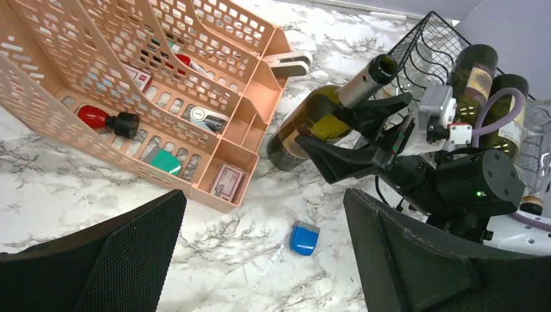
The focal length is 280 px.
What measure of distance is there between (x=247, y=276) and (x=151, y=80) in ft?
1.197

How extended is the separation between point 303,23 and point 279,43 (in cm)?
16.1

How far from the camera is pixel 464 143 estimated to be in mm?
277

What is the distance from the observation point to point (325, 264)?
49.6 cm

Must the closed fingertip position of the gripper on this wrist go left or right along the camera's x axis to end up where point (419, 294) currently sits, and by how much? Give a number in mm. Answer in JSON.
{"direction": "right", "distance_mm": 46}

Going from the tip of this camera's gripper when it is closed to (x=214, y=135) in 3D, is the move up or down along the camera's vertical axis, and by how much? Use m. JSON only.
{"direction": "up", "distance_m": 0.053}

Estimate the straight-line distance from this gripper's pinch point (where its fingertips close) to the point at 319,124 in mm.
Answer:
226

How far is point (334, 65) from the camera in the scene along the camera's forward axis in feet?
2.097

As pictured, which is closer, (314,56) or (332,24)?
(314,56)

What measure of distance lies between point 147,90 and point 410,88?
531 millimetres

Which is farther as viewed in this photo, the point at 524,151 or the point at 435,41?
the point at 435,41

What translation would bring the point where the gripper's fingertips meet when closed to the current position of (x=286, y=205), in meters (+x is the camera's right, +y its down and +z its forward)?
(0.021, 0.063, 0.356)

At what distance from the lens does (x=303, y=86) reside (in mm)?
594

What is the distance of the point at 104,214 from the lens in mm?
410

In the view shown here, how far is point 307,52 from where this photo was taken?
510mm

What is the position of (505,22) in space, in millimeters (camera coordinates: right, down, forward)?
(614, -371, 754)

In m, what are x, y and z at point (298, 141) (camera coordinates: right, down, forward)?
(0.028, -0.025, 0.385)

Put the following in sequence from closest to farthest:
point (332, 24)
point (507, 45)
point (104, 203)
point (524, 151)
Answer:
point (104, 203)
point (524, 151)
point (332, 24)
point (507, 45)

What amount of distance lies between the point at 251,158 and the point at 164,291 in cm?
23.2

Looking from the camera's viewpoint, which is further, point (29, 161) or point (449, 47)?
point (449, 47)

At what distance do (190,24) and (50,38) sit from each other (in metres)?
0.193

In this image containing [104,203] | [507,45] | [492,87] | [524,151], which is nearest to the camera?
[104,203]

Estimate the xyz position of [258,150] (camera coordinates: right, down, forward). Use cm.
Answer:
(-3.5, -1.6, 51.6)

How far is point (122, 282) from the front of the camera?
0.089 m

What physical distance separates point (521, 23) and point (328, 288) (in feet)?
2.709

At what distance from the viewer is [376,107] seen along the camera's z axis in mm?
338

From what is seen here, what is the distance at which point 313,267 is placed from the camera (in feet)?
1.601
